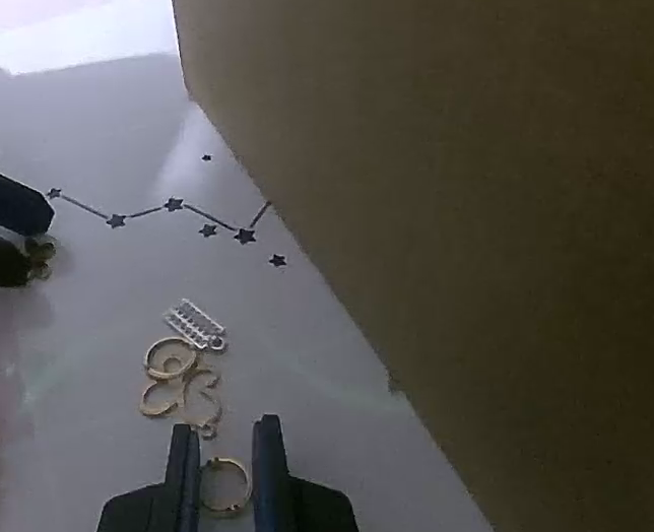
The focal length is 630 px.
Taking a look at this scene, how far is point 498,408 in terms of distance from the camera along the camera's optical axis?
10.1 centimetres

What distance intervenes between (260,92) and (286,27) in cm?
3.1

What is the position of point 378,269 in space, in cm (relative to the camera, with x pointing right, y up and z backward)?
(1.0, -0.1, -12.6)

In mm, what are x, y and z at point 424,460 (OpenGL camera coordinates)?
(22, -41, -130)

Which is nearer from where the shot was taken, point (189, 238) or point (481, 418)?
point (481, 418)

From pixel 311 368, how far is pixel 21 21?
8.73 inches

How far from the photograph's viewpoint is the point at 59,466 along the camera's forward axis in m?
0.123

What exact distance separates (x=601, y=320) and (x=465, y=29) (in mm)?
38

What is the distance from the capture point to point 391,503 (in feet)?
0.407

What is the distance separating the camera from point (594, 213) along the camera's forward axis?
6.4cm

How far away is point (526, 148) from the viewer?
0.071m

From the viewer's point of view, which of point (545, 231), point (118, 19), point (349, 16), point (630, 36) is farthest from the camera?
point (118, 19)

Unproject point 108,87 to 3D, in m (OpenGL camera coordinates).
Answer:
(-0.078, 0.066, -0.212)

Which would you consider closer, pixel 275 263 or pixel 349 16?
pixel 349 16

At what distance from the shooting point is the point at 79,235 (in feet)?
0.545

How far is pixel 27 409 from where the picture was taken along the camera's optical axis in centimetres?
13.1

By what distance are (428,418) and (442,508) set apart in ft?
0.065

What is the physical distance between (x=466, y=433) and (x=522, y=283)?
45 millimetres

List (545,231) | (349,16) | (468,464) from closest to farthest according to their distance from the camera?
(545,231) < (349,16) < (468,464)

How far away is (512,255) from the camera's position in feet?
0.269

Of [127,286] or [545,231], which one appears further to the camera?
[127,286]

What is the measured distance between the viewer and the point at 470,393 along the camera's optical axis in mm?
108

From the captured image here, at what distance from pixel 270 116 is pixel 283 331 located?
0.052 metres
